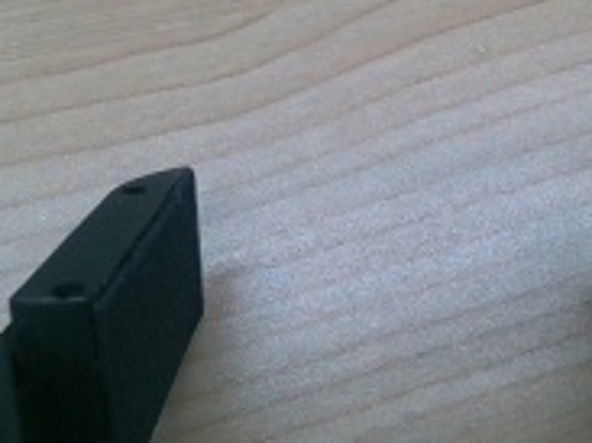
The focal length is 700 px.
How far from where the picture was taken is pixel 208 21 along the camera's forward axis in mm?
137

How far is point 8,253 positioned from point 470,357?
0.076 m

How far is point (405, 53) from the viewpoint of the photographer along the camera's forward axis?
0.432ft

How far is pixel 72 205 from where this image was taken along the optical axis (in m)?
0.122

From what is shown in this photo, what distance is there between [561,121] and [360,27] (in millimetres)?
42

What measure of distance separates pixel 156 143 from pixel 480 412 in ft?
0.231

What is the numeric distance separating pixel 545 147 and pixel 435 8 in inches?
1.44

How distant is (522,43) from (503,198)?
0.113 feet

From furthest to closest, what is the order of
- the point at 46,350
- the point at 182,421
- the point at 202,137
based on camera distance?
the point at 202,137 → the point at 182,421 → the point at 46,350

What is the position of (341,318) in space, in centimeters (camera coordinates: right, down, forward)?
(0.7, 1.5, 11.1)

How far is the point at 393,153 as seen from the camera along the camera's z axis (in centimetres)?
12.3

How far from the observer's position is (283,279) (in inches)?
4.49

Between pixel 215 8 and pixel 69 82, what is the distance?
0.031 m

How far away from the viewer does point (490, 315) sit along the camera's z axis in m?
0.109

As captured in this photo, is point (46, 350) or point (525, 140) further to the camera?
point (525, 140)

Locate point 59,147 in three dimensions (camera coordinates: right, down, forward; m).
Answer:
(-0.041, -0.013, 0.127)

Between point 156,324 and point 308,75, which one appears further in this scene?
point 308,75

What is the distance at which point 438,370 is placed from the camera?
0.106 meters

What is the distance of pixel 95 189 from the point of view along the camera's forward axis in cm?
12.3

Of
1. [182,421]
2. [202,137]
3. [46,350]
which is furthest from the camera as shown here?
[202,137]

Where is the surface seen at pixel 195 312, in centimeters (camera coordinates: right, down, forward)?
(-1.5, 1.3, 10.7)

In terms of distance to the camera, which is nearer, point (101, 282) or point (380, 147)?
point (101, 282)

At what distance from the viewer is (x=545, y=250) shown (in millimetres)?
113
